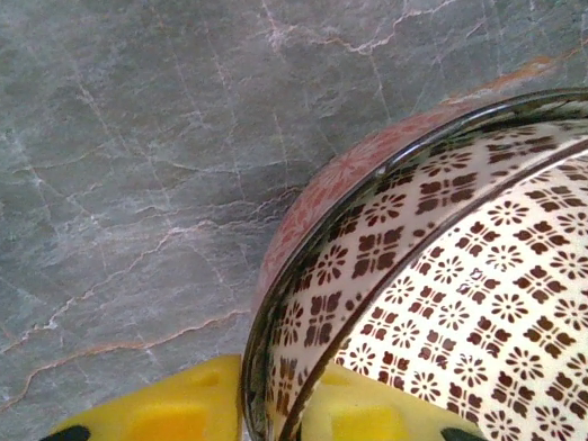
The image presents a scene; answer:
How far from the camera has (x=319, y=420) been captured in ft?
0.220

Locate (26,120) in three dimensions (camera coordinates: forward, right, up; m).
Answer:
(0.107, -0.067, 0.025)

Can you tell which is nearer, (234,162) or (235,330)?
(234,162)

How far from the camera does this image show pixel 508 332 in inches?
5.59

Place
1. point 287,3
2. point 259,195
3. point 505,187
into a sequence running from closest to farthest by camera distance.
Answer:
1. point 505,187
2. point 287,3
3. point 259,195

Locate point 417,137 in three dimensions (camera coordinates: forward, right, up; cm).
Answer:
(8.0, 2.2, 1.5)

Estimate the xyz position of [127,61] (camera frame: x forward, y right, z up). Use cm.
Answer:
(10.7, -4.1, 4.0)

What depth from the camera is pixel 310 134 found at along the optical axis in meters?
0.130

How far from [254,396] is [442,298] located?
3.11 inches

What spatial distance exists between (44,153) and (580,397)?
161 mm

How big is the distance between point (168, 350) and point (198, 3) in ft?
0.356

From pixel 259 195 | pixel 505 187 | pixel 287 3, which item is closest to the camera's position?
pixel 505 187

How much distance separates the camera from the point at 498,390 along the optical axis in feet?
0.459

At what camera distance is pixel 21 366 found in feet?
0.447

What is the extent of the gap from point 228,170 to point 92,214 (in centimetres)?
4.0

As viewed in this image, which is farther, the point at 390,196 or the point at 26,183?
the point at 26,183

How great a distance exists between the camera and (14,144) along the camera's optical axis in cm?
10.8

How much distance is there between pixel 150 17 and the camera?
0.343ft

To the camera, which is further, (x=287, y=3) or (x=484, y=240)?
(x=484, y=240)

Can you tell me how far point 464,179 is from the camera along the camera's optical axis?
68 millimetres

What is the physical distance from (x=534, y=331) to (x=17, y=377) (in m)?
0.163

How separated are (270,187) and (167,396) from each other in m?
0.074

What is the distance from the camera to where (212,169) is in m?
0.126
